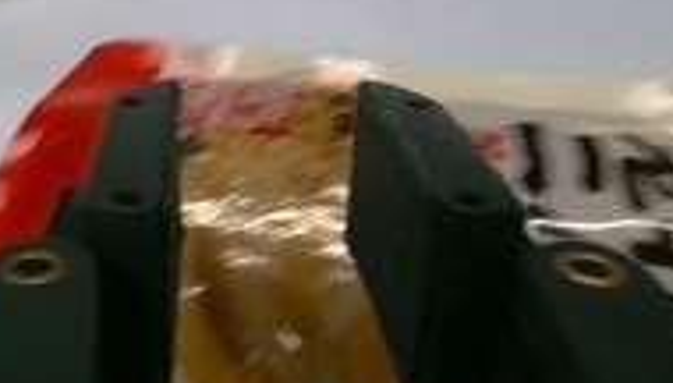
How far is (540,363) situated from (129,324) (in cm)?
3.7

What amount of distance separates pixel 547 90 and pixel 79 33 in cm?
11.2

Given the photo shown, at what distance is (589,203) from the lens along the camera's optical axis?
13.1 centimetres

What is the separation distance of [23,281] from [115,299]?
1.0 centimetres

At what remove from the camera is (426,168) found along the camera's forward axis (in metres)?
0.082

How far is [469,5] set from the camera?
18.9 cm

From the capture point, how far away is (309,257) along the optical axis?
11.5 centimetres

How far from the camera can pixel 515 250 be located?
0.078 meters

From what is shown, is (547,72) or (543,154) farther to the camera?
(547,72)

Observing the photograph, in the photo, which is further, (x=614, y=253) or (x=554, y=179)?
(x=554, y=179)

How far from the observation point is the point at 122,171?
0.078m

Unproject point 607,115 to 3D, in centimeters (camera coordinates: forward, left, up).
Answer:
(15.7, -5.1, 1.5)

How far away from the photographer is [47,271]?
0.227 feet

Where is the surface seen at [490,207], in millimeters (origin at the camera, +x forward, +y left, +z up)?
(77, -14, -1)

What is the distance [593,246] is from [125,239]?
45 millimetres

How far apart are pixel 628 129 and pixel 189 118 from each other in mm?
80

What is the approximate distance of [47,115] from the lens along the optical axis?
0.144 m

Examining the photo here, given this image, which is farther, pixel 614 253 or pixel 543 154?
pixel 543 154

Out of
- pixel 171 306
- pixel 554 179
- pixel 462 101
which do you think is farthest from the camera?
pixel 462 101

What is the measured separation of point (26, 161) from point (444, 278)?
8.7 cm

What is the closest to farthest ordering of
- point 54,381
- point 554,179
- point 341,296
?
point 54,381
point 341,296
point 554,179

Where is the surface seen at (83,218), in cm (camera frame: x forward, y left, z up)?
(7.2, 2.4, -0.3)

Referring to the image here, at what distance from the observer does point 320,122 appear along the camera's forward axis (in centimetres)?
13.1
